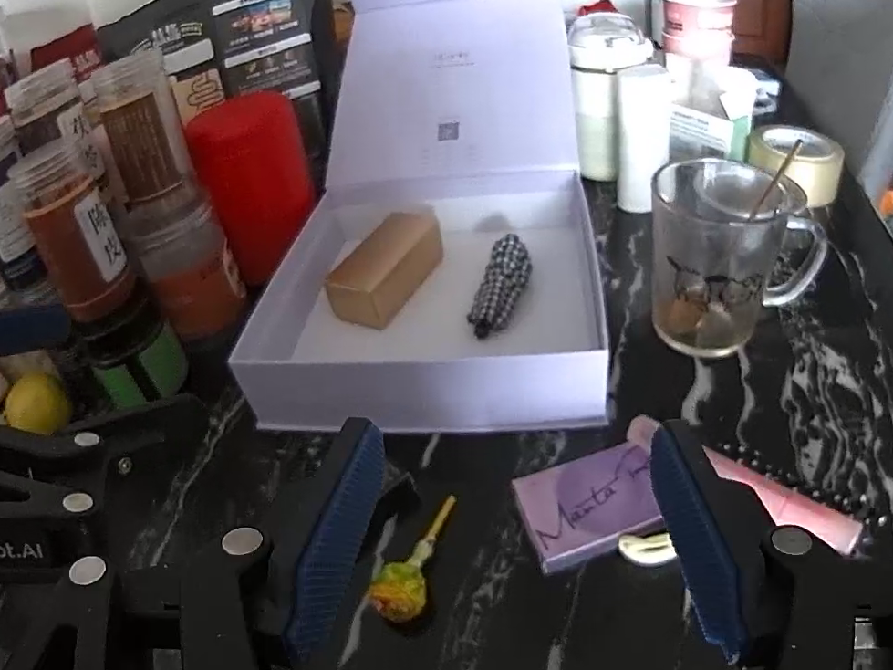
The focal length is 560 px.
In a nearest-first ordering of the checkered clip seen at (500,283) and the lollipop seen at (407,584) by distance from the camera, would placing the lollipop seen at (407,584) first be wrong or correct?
correct
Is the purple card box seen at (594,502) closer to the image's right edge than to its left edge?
yes
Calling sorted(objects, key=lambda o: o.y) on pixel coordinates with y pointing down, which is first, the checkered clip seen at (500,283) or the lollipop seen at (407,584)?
the checkered clip
